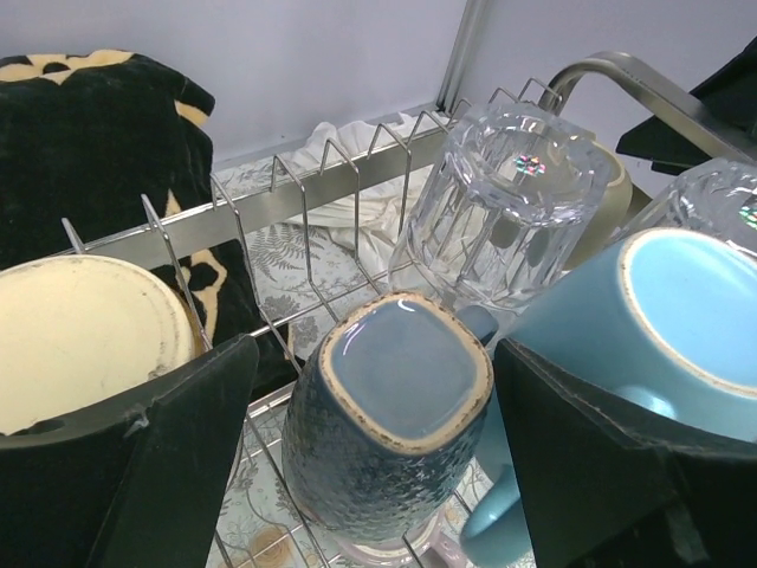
If the robot grabbed at the view's centre and missed the cloth near (101,130), on which side of the cloth near (101,130) did that attempt land, right or left?
(1) right
(2) left
1

Would it be wrong to say the gripper is to the left of the light blue cup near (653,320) in the wrist camera image?
(1) yes
(2) no
2

Pushing the light blue cup in a straight line until it touches the mug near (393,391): which way does the light blue cup travel in the camera's view, right or left?
(1) right
(2) left
2

